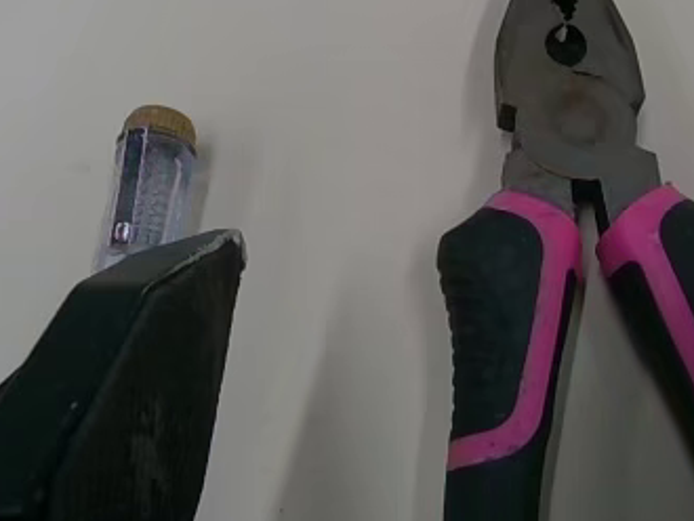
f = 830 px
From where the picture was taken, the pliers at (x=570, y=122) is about 141 millimeters away.
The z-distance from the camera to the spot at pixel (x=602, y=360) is 141 millimeters.
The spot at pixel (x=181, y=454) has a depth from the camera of 83 millimeters.
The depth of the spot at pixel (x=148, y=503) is 75 millimeters.
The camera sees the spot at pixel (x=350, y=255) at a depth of 152 millimeters.
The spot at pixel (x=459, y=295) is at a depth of 127 millimeters.
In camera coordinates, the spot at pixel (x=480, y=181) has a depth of 155 millimeters.
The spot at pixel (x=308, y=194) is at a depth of 157 millimeters.
